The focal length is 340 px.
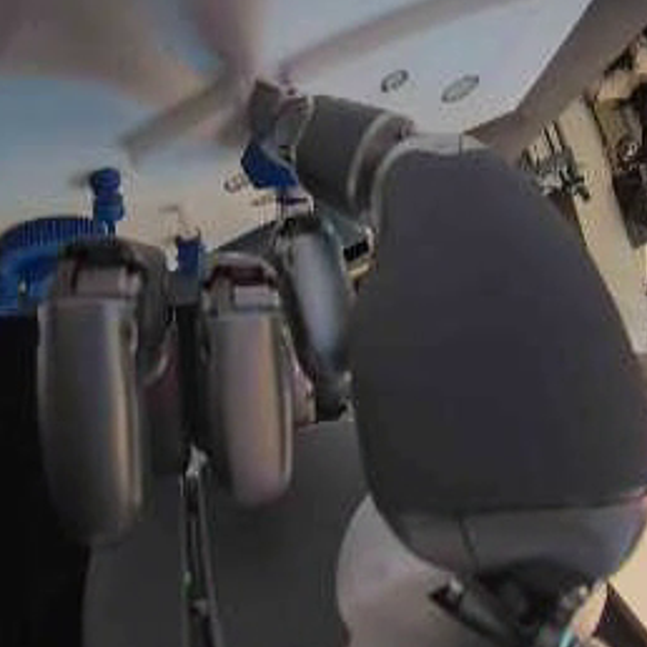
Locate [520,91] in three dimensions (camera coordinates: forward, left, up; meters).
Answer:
(0.191, -0.143, 0.130)

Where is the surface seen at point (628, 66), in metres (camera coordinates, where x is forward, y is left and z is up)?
(1.223, -1.839, 1.138)

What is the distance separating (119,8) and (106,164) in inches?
2.75

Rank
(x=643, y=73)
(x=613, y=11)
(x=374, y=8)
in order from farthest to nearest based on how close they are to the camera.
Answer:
(x=643, y=73), (x=613, y=11), (x=374, y=8)

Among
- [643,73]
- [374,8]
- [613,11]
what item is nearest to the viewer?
[374,8]

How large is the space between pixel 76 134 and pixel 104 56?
0.03 m

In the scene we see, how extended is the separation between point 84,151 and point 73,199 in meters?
0.04

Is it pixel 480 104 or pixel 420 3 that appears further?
pixel 480 104

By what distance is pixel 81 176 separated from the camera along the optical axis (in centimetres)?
11.8

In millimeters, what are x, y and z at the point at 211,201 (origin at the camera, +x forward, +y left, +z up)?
(184, 65, 53)

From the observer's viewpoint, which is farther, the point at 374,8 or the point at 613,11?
the point at 613,11

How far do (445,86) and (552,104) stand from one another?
8.76 inches

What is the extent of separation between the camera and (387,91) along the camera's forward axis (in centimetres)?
13.2

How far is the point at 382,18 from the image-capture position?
0.10 m

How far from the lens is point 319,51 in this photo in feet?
0.34

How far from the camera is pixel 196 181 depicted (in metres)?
0.15

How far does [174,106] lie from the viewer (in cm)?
10.5

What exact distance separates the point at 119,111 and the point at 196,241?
140 mm

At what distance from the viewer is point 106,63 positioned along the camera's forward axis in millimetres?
75

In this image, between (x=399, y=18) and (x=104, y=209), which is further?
(x=104, y=209)

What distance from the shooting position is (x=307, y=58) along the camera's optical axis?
10.5 centimetres

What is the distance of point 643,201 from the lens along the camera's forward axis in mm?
1658

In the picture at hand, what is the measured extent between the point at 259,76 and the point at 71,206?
4.18 inches
